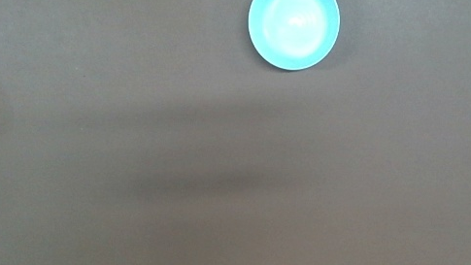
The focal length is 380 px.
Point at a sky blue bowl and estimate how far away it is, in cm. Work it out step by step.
Location: (293, 12)
Edge pixels: (249, 20), (339, 20)
Size in the image = 339 − 249 = 90 px
Real size ≈ 12.0 cm
Distance = focal length × real size / size in the image = 380 × 12.0 / 90 = 50.7 cm
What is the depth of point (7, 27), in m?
0.541
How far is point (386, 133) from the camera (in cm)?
56.9
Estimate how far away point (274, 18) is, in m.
0.519
